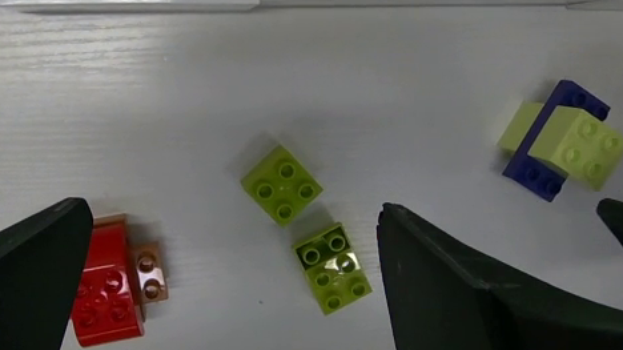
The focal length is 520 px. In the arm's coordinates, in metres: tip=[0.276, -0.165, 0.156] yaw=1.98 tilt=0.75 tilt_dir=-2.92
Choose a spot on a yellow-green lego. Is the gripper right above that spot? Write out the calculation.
Yellow-green lego: pixel (575, 143)
Spot straight below the gripper: (194, 145)
Gap right in the picture ~ 0.197 m
Gap up in the picture ~ 0.006 m
Picture right, in the arm's axes = (cos(yaw), sin(yaw)) = (cos(1.98), sin(1.98)) = (-0.398, 0.917)
Picture up, in the arm's axes = (-sin(yaw), cos(yaw)) = (-0.917, -0.398)
Move = gap right * picture right + gap up * picture up = 0.197 * (-0.398, 0.917) + 0.006 * (-0.917, -0.398) = (-0.084, 0.178) m
Goal = tip + move = (0.276, -0.165) + (-0.084, 0.178) = (0.192, 0.013) m
Distance to move = sqrt((-0.084)**2 + 0.178**2) = 0.197 m
Lined up (within 0.02 m)? 0.197 >= 0.02, so no
